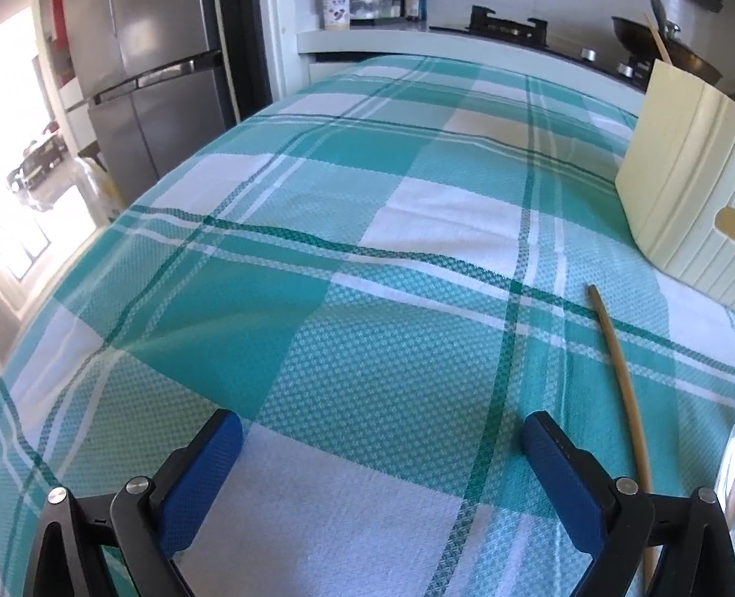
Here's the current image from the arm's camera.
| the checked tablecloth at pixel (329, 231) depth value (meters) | 0.17 |
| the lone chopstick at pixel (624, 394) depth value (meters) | 0.11 |
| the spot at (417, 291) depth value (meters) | 0.15 |
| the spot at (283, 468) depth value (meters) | 0.10 |
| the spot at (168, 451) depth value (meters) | 0.10 |
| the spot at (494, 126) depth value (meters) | 0.28 |
